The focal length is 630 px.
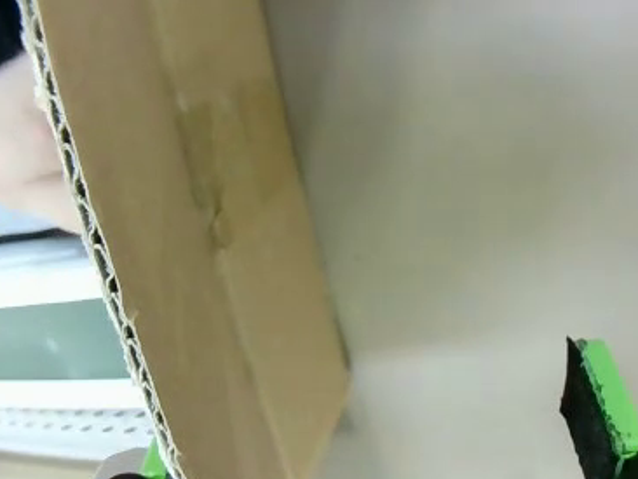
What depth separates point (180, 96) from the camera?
187 mm

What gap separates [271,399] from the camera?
0.728 feet

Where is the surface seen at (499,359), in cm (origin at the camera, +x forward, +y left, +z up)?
(29.9, -8.7, -5.9)

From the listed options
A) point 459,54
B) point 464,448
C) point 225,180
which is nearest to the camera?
point 225,180

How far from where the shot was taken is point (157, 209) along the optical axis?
0.513 ft

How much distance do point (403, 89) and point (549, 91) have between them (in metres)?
0.064

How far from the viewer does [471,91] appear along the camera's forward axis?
263 millimetres

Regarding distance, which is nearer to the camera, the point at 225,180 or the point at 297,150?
the point at 225,180

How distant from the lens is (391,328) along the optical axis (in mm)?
310

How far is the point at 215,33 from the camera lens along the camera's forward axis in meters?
0.221

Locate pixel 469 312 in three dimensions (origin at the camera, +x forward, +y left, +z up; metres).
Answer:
(0.296, -0.071, -0.035)

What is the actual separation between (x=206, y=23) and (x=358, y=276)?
0.143 m

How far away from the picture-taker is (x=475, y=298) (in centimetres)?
29.3

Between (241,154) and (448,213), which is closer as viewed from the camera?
(241,154)

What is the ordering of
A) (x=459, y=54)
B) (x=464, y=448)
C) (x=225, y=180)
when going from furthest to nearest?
(x=464, y=448)
(x=459, y=54)
(x=225, y=180)

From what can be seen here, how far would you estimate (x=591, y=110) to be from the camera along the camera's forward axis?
0.250 metres

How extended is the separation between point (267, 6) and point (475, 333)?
0.597 feet

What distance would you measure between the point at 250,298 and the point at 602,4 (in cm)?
18.5

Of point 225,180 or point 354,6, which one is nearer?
point 225,180

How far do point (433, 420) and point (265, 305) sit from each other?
13.7 centimetres

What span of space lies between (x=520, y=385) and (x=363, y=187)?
126 mm

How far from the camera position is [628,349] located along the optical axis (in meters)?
0.278

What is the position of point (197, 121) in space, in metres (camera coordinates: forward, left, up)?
(0.198, 0.039, 0.037)
